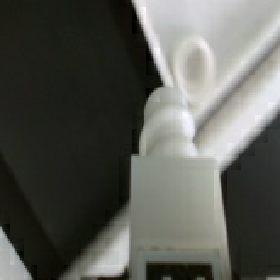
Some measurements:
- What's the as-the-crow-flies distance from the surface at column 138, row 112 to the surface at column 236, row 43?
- Approximately 3.9 inches
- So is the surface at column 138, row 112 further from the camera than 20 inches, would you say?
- No
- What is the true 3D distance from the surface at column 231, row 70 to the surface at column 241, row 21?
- Approximately 1.0 inches
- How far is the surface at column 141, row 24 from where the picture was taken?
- Approximately 9.7 inches
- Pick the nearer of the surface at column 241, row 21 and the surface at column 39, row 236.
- The surface at column 241, row 21
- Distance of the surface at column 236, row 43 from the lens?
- Approximately 9.7 inches
